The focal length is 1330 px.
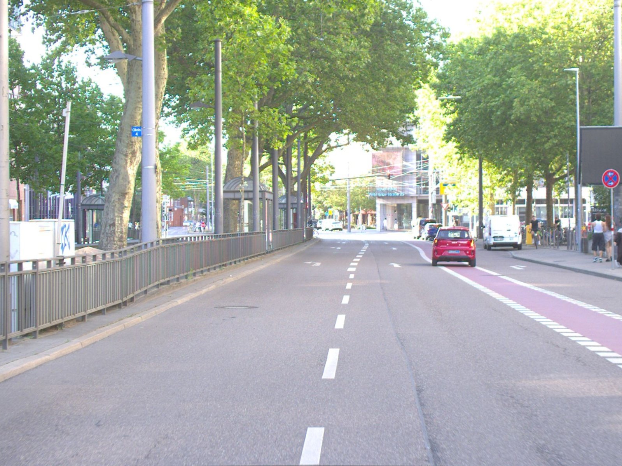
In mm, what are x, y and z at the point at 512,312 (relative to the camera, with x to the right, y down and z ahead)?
(3427, 1342, 22651)

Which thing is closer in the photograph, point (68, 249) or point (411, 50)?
point (68, 249)

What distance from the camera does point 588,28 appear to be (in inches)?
3084

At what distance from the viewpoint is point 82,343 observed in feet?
51.3

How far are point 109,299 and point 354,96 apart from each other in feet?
137

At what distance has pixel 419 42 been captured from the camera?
5996 centimetres

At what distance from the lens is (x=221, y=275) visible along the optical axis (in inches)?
1302

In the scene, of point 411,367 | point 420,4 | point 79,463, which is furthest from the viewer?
point 420,4

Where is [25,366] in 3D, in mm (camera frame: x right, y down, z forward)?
(-2786, 1297, 13003)

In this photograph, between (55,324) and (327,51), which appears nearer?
(55,324)

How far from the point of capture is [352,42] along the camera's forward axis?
2210 inches

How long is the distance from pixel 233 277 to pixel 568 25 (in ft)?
162

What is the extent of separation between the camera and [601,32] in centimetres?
7750

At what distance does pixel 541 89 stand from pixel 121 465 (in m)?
71.9

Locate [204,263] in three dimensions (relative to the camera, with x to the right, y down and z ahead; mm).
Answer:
(-2505, 720, 31298)

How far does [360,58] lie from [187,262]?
3027 centimetres

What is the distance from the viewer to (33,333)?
15.8 meters

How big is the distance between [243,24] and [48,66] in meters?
22.4

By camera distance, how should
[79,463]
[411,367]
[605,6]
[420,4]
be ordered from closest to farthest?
[79,463] → [411,367] → [420,4] → [605,6]

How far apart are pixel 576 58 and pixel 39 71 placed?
30.7 m

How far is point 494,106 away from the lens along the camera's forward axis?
260 ft

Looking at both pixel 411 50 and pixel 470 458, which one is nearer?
pixel 470 458

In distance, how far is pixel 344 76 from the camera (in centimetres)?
5751
